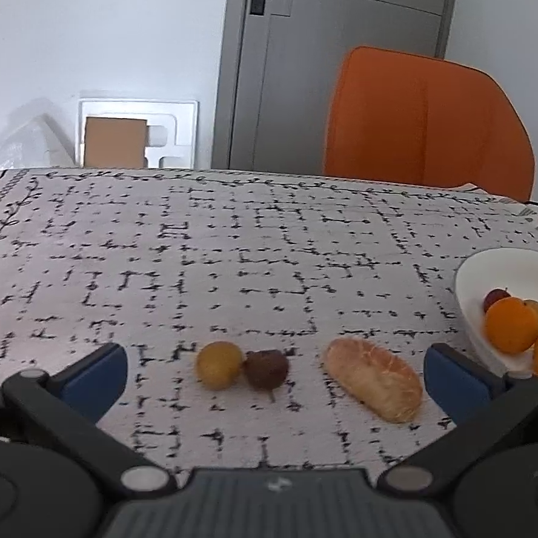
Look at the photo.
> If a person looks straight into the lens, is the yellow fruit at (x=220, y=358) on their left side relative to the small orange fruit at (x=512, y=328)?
no
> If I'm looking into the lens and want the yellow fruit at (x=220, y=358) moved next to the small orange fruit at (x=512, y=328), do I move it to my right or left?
left
